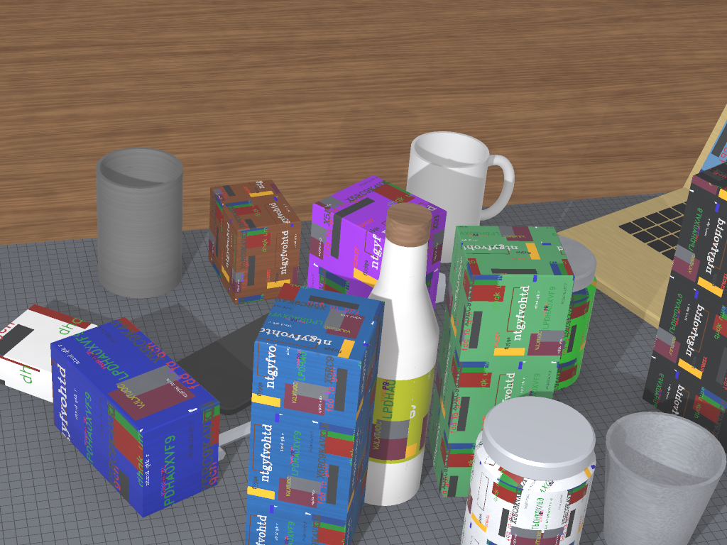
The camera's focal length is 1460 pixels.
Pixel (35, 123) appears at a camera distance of 10.3ft.
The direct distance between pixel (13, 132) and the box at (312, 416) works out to 7.6ft.
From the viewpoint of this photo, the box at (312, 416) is 3.1ft away.
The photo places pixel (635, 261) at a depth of 4.5ft.
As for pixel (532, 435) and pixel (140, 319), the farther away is pixel (140, 319).
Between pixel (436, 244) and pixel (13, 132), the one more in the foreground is pixel (436, 244).
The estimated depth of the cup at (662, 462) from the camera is 3.5ft.
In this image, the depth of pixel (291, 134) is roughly 10.5ft.
